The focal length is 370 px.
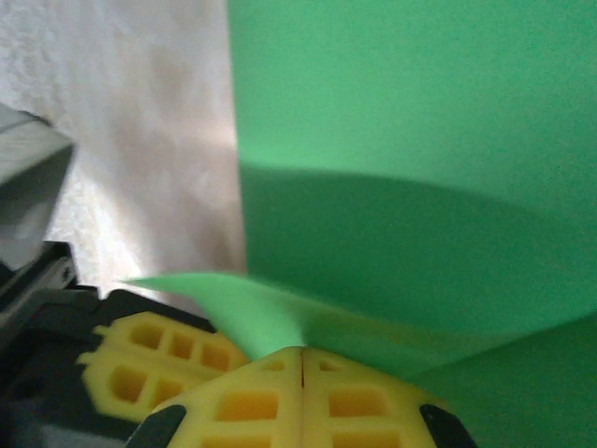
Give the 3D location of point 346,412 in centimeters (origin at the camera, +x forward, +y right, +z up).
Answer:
(7.2, 0.9, -3.7)

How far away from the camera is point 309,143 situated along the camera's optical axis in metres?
0.091

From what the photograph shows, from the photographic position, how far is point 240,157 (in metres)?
0.113

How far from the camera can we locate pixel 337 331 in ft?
0.273

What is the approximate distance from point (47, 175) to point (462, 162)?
0.087 meters

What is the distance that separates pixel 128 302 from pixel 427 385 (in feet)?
0.328

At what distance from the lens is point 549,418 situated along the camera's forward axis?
2.52 inches

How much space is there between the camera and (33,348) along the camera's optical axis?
106 mm

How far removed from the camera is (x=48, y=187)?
0.085m

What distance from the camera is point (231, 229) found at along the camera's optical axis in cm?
12.6

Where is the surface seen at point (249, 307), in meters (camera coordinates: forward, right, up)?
(0.108, -0.014, -0.023)

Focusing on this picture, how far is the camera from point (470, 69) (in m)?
0.060

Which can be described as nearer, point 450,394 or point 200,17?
point 450,394

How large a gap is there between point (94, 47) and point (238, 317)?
15.6 cm

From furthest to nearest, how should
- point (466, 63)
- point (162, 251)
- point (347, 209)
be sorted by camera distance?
point (162, 251), point (347, 209), point (466, 63)

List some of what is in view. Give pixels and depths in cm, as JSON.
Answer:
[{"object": "paper", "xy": [420, 112], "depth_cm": 6.8}]

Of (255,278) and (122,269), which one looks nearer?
(255,278)

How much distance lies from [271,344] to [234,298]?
0.063ft
